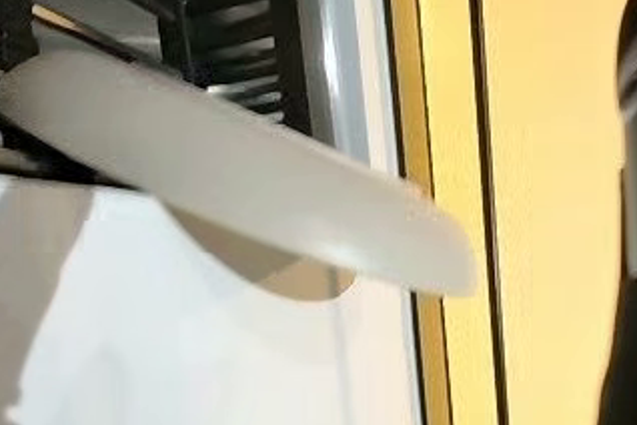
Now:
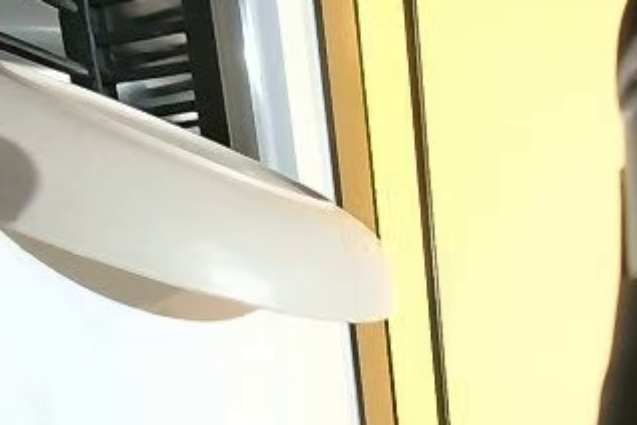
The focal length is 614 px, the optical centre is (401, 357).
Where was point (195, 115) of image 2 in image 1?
[281, 115]
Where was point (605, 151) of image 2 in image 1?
out of view
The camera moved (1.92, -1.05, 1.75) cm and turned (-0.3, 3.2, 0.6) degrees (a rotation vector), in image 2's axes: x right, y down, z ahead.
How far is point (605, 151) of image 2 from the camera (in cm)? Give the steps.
Same point in image 1: out of view, so can't triangulate
Depth ≈ 45.2 cm
